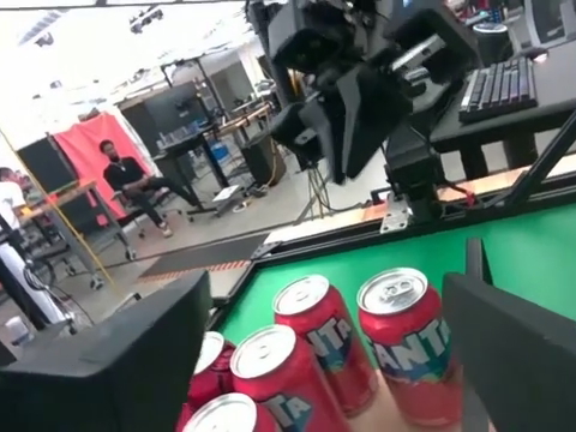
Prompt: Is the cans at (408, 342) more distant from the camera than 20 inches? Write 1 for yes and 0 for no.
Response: 0

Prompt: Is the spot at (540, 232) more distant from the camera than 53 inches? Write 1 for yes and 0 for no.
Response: 0

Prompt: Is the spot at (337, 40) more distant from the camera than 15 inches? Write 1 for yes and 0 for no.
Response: 0

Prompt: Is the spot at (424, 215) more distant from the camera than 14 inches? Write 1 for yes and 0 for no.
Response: 1

